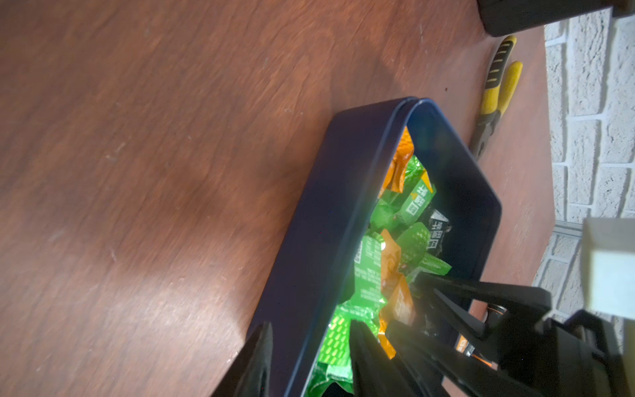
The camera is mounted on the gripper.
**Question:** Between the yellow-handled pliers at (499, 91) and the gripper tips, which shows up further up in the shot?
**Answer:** the yellow-handled pliers at (499, 91)

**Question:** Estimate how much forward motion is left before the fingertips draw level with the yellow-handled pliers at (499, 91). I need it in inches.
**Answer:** 10 inches

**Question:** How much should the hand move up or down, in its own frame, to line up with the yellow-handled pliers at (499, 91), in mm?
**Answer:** up by 78 millimetres

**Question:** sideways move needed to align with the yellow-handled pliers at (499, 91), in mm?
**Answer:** right by 240 millimetres

